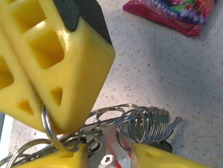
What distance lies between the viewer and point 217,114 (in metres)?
0.259

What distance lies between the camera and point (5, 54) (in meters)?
0.068

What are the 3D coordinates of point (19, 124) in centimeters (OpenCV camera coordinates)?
(-12.2, 5.3, 27.9)

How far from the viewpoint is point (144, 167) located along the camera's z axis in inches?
2.77

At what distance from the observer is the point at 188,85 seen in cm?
28.1

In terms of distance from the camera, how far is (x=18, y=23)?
0.220 feet

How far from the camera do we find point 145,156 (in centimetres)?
7.8

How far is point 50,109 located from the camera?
0.070 meters

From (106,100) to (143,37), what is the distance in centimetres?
11.5

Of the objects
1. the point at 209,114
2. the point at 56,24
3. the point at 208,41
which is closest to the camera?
the point at 56,24

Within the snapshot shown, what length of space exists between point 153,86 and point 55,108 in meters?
0.228

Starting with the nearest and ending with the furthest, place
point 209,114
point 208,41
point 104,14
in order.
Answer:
point 209,114
point 208,41
point 104,14

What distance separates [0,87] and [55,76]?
22 millimetres

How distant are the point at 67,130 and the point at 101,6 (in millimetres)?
330

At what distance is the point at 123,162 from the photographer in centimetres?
24.5

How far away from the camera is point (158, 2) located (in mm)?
323

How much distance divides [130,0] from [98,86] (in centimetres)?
29.5

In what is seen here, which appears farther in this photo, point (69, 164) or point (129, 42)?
point (129, 42)

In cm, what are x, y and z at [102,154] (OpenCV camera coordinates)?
(-1.0, 8.2, 25.0)

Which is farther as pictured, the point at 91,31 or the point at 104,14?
the point at 104,14

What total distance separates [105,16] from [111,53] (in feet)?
0.964

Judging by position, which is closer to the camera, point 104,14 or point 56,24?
point 56,24

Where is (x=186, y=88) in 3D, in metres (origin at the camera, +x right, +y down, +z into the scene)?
(0.097, 0.006, 0.278)
